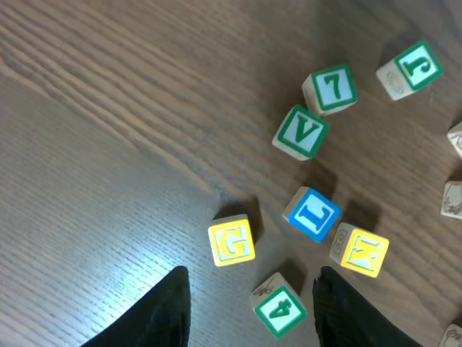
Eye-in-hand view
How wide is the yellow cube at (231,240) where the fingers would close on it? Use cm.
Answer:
3.0 centimeters
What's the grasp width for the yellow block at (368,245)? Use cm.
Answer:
2.9 centimeters
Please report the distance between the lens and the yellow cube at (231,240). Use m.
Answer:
0.227 meters
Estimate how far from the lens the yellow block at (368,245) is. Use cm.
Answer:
23.2 centimeters
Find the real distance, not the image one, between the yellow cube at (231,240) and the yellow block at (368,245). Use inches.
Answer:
4.0 inches
